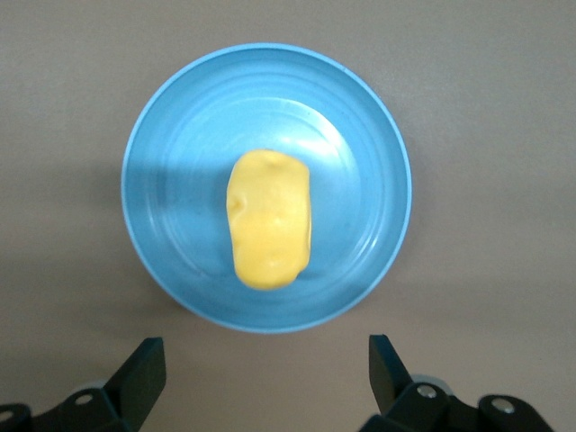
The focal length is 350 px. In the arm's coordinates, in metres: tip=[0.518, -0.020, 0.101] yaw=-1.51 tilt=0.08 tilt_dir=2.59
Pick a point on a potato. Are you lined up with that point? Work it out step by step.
Potato: pixel (268, 219)
Where the gripper would land: (276, 291)
Error right in the image ≈ -0.003 m
Error up in the image ≈ 0.049 m
Image right, in the arm's axes = (cos(yaw), sin(yaw)) = (cos(-1.51), sin(-1.51)) = (0.061, -0.998)
Image up, in the arm's axes = (-sin(yaw), cos(yaw)) = (0.998, 0.061)
Move = error right × image right + error up × image up = -0.003 × (0.061, -0.998) + 0.049 × (0.998, 0.061) = (0.049, 0.006) m
New position = tip + move = (0.518, -0.020) + (0.049, 0.006) = (0.567, -0.014) m
Length of the move = √(0.049² + 0.006²) = 0.049 m
Lined up (within 0.02 m)? 0.049 ≥ 0.02, so no
